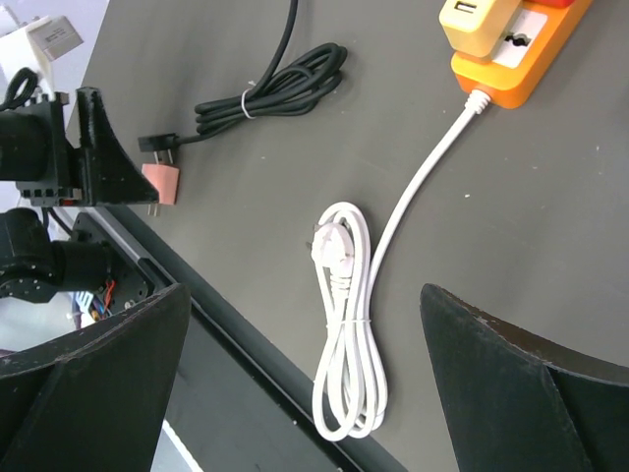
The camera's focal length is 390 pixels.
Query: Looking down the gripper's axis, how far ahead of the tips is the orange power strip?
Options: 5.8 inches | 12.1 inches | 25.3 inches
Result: 5.8 inches
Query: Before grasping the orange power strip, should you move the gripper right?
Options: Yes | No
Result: Yes
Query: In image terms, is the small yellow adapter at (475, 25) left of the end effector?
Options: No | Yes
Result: No
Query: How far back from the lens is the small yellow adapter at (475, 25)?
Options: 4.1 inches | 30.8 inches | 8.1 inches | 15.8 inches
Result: 8.1 inches
